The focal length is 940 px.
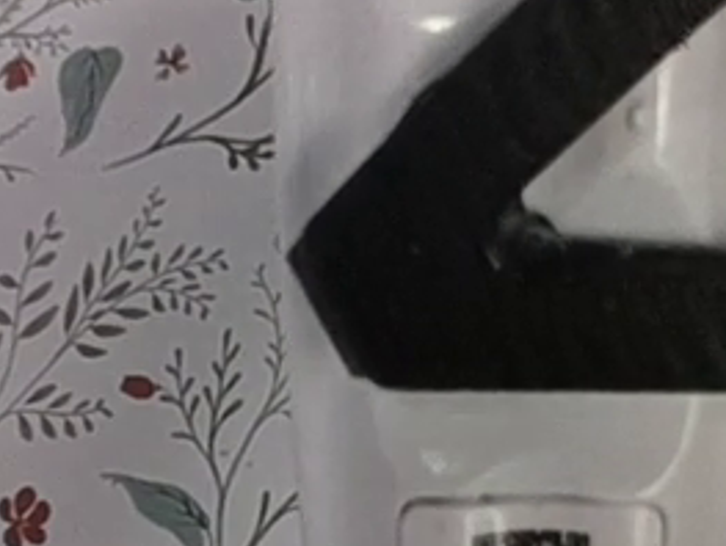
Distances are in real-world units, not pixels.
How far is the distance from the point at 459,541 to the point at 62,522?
0.183 m

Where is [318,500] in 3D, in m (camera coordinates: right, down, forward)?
(-0.005, 0.022, 0.089)

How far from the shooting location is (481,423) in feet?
0.267

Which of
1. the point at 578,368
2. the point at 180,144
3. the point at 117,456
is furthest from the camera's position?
the point at 180,144

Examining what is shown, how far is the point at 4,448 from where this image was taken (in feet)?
0.798

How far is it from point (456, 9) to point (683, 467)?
4.5 centimetres

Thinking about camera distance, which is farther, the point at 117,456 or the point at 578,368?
the point at 117,456

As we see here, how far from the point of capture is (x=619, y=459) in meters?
0.080

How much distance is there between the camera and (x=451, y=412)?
0.082 m

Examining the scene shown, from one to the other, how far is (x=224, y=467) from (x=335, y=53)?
0.574 ft

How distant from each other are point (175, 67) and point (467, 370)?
0.705 feet

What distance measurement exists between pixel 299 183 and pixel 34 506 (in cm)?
19.1

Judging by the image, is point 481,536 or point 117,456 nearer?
point 481,536

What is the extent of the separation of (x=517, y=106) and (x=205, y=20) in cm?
22.0

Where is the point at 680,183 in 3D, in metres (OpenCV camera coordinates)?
(0.025, -0.008, 0.072)

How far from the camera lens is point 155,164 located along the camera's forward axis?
10.22 inches

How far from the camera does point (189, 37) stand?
269 millimetres

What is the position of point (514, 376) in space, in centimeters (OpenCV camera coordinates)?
(1.2, 0.8, 7.2)

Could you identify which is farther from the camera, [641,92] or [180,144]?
[180,144]

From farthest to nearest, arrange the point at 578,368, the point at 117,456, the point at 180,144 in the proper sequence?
1. the point at 180,144
2. the point at 117,456
3. the point at 578,368

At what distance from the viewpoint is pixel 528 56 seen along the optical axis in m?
0.066

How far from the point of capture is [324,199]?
7.9 centimetres

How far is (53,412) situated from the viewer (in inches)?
9.62
